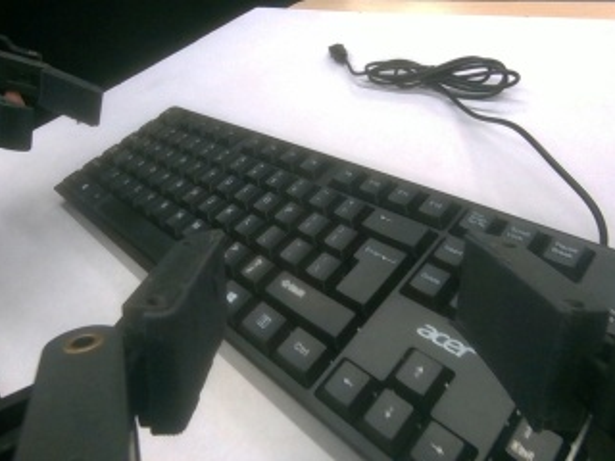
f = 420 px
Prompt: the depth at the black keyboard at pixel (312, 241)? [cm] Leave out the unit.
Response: 21.8

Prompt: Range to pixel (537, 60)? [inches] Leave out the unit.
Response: 13.2

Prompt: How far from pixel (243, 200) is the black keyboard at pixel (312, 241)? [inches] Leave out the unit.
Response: 2.3

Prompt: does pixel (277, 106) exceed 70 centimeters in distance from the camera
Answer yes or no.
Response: no

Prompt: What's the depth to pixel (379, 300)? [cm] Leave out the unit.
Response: 18.4

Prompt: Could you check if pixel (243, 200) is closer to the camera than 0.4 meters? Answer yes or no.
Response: yes

